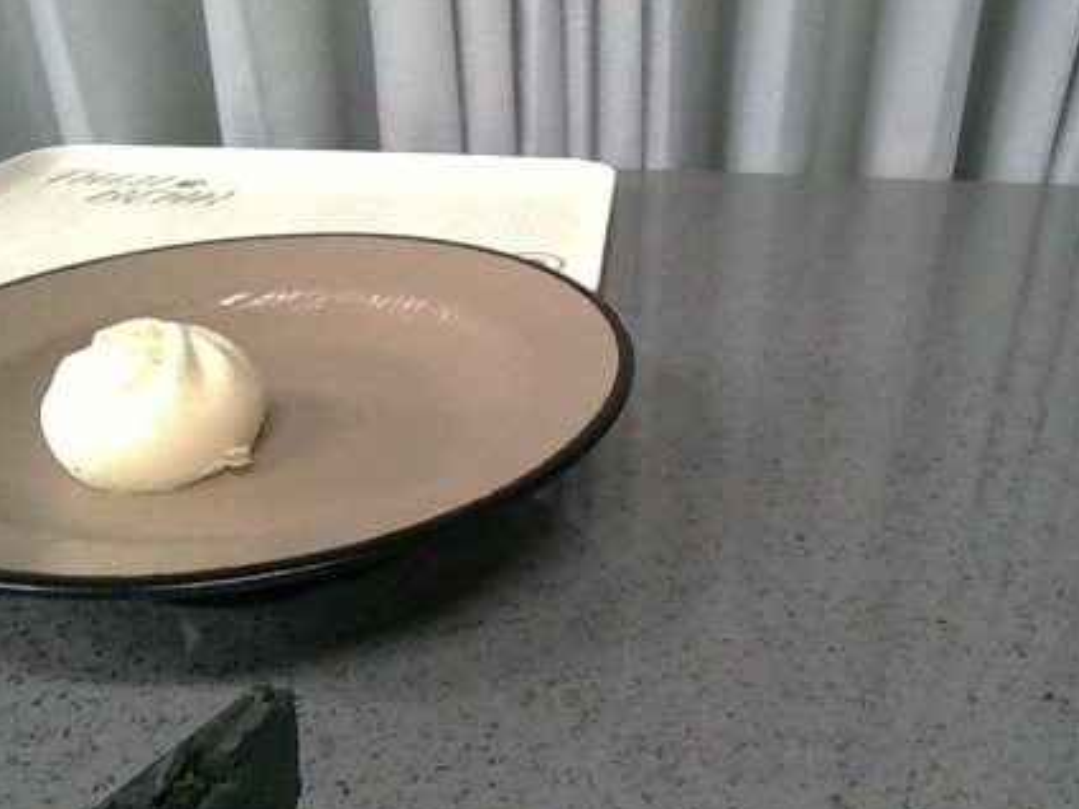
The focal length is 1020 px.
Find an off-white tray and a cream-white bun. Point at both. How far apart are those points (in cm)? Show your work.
Off-white tray: pixel (347, 202), depth ≈ 60.9 cm
Cream-white bun: pixel (156, 403), depth ≈ 26.2 cm
Difference in the image plane ≈ 15.6 cm
Depth difference = 60.9 - 26.2 = 34.7 cm
Straight-line distance = √(difference in the image plane² + depth difference²) = √(15.6² + 34.7²) = 38.0 cm
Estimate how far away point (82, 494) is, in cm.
27.0
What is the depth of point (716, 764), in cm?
22.3
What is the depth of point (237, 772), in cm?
8.4
